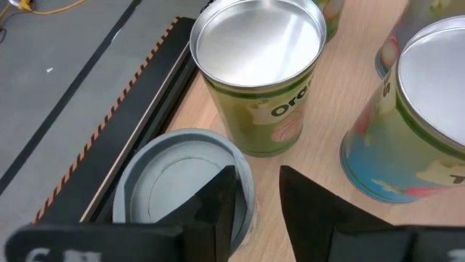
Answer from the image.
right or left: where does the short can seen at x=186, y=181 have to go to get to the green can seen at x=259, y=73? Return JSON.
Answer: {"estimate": "right"}
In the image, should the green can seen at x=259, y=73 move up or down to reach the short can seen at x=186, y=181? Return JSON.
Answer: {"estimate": "down"}
